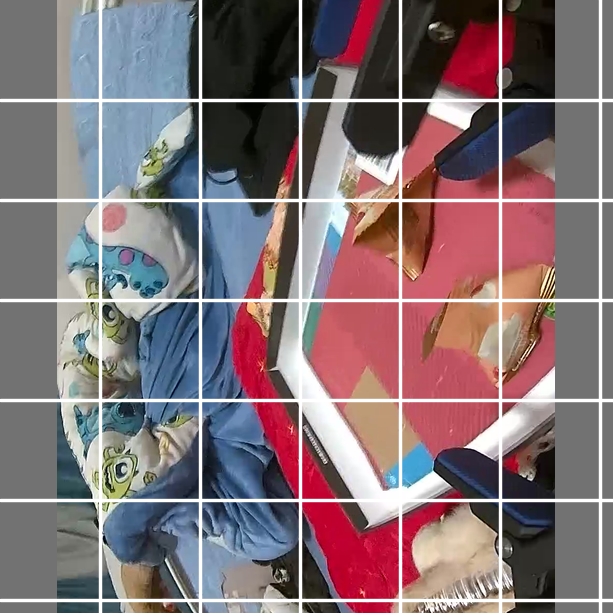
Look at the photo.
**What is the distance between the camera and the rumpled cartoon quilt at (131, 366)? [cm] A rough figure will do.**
94

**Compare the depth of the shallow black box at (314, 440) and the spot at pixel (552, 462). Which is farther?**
shallow black box at (314, 440)

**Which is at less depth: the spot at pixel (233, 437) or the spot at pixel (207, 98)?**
spot at pixel (207, 98)

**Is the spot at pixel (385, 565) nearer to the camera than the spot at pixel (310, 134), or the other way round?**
spot at pixel (310, 134)

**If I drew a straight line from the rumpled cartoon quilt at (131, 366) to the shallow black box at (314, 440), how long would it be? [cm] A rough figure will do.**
86

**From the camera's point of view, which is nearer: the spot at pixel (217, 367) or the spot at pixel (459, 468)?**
spot at pixel (459, 468)

